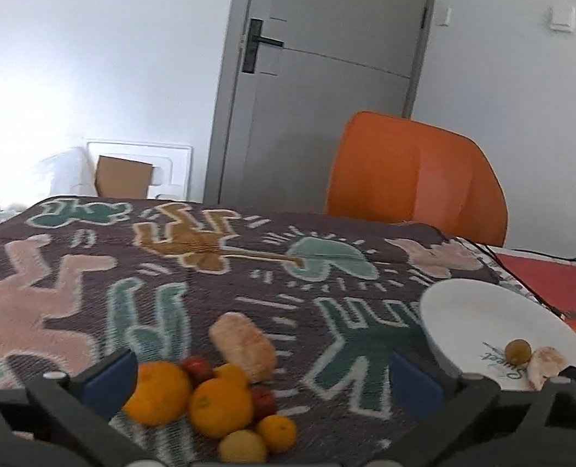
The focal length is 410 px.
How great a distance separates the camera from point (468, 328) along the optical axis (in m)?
0.375

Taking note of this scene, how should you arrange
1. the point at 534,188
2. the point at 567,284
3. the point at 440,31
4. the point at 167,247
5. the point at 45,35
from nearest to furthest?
1. the point at 167,247
2. the point at 567,284
3. the point at 534,188
4. the point at 45,35
5. the point at 440,31

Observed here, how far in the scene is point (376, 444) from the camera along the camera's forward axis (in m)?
0.240

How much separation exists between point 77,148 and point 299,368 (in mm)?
1504

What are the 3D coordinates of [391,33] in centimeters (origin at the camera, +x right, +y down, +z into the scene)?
(47.6, -90.5, 163.9)

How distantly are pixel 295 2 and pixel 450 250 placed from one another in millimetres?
1380

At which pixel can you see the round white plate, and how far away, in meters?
(462, 323), 0.377 meters

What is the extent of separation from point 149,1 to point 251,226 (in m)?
1.378

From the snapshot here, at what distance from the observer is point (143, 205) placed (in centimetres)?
52.0

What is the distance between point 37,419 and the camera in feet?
0.245

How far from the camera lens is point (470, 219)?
896 millimetres

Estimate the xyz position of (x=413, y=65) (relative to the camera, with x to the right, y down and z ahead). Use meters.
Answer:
(0.587, -0.786, 1.720)

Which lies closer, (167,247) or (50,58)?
(167,247)

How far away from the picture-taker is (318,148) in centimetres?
179.8

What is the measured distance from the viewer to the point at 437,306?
1.198 feet

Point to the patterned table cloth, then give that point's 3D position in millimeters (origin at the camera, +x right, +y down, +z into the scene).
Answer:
[13, 323], at (-215, 69, 261)

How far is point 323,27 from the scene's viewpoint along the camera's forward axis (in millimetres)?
1576

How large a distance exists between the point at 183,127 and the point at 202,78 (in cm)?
22.5

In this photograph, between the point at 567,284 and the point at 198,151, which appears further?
the point at 198,151
